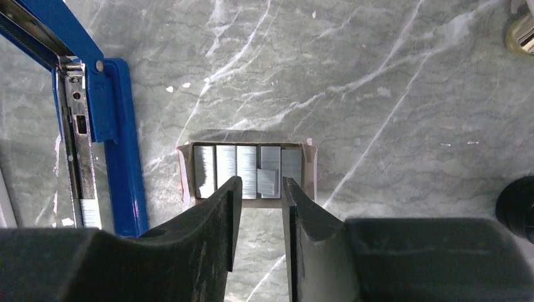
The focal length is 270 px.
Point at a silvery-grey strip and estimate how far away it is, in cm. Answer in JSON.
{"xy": [247, 166], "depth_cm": 17.2}
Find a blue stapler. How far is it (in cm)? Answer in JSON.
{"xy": [41, 27], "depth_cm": 12.0}
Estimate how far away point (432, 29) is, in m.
0.160
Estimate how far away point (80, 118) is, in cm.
14.7
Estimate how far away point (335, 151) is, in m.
0.176
